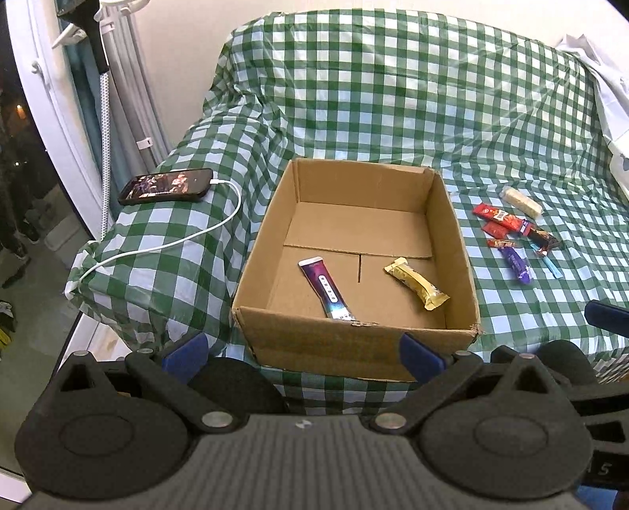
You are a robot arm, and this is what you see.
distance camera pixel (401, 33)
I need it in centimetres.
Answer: I'd say 59.5 cm.
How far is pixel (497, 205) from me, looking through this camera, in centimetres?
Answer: About 61.9 cm.
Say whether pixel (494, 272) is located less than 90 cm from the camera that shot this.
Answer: Yep.
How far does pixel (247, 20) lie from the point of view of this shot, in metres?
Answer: 0.690 m.
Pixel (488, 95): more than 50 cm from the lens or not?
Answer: Yep.
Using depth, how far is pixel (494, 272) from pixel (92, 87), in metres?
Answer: Best guess: 1.110 m.
